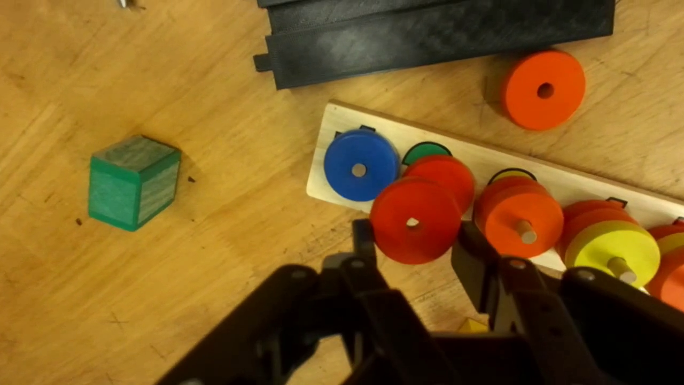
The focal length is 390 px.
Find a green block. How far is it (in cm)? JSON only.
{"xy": [115, 192], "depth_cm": 20.0}
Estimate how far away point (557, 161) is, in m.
0.21
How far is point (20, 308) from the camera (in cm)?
30.7
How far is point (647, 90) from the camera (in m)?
0.19
